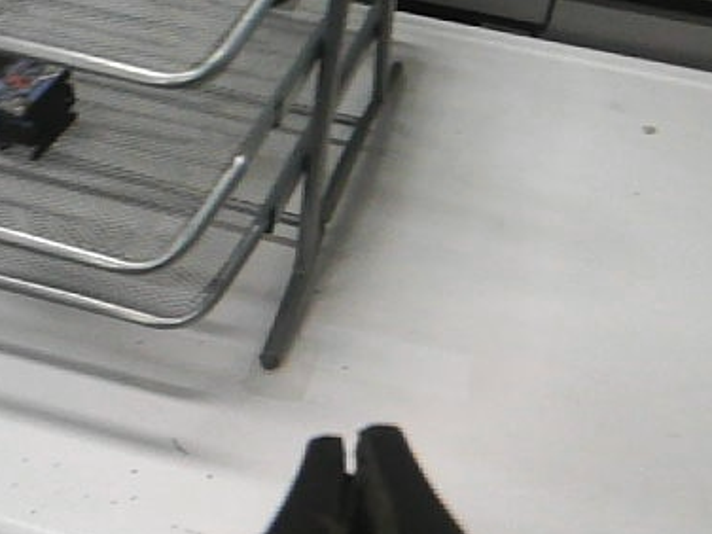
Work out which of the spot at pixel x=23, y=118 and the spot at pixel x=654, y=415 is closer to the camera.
the spot at pixel x=23, y=118

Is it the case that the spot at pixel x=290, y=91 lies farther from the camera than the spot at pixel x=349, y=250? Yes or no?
no

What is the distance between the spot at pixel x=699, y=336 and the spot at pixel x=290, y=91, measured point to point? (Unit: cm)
about 25.2cm

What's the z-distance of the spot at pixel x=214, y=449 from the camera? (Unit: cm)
about 41.5cm

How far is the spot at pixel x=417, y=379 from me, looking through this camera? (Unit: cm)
about 45.2cm

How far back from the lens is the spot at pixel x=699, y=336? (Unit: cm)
about 48.7cm

